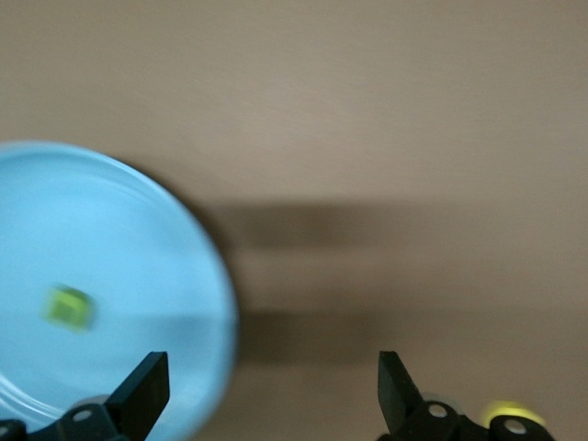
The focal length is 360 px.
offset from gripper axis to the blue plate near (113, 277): left 4.0 inches; up 1.0 inches
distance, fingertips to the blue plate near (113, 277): 4.6 inches
